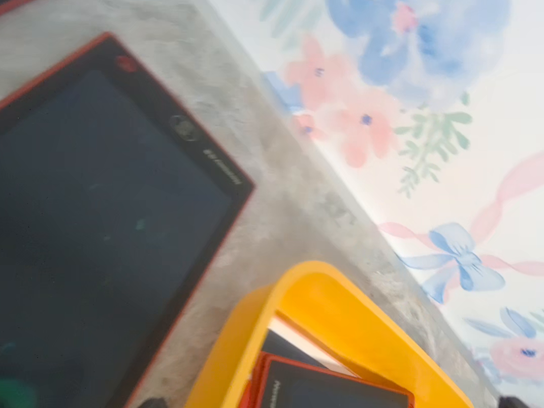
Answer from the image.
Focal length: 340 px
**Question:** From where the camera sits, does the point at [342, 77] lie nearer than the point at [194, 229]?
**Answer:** No

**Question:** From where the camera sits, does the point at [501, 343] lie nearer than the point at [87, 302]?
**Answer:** No

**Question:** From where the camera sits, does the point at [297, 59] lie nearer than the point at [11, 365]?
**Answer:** No

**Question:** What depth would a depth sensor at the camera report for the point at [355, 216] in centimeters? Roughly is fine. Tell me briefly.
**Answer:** 41 cm or so.

